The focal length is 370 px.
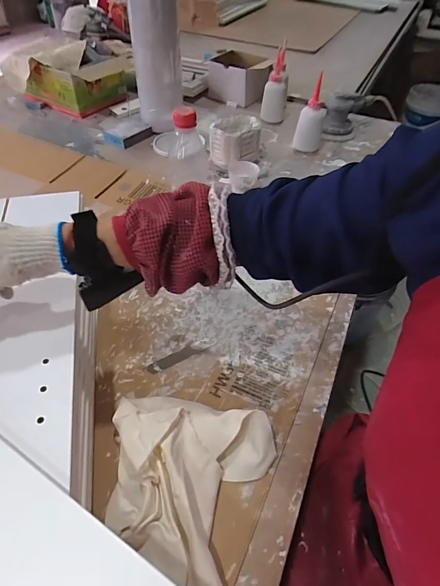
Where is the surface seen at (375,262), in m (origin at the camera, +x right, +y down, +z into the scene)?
(0.113, -0.022, 0.268)

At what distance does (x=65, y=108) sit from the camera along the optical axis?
3.253 ft

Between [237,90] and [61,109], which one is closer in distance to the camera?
[61,109]

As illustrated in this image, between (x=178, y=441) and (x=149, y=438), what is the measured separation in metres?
0.031

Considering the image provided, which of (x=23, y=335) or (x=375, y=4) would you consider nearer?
(x=23, y=335)

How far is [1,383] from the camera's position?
1.188ft

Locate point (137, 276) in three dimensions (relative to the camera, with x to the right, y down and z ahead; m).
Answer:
(-0.089, -0.017, 0.397)

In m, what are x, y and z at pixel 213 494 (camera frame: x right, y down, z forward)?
(-0.007, 0.205, 0.375)

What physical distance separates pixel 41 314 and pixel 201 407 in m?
0.214

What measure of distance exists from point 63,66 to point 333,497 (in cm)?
109.9

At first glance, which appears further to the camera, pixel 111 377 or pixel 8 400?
pixel 111 377

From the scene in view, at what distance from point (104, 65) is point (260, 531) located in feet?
3.655

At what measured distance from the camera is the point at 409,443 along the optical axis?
0.211 m

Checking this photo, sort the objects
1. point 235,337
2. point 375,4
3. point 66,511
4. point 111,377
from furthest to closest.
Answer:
point 375,4 → point 235,337 → point 111,377 → point 66,511

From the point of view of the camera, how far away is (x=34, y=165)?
0.782 meters

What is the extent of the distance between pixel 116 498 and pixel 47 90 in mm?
1028

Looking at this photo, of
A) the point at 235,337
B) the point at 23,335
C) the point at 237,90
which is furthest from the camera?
the point at 237,90

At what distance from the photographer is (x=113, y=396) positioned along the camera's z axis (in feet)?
1.507

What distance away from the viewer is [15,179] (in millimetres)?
738

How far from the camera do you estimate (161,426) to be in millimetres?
380

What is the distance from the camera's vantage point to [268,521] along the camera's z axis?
1.244 feet

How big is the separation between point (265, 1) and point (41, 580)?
8.896ft

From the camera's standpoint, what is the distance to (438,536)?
0.593 ft
